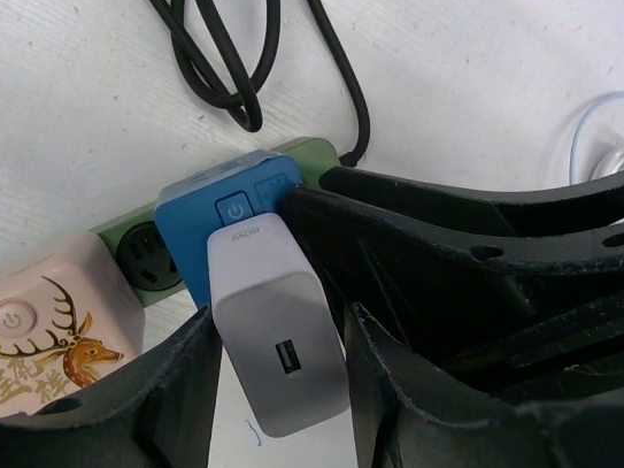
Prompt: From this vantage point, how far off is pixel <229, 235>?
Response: 16.1cm

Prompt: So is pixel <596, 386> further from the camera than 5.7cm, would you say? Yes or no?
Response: yes

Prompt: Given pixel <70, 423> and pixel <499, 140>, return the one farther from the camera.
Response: pixel <499, 140>

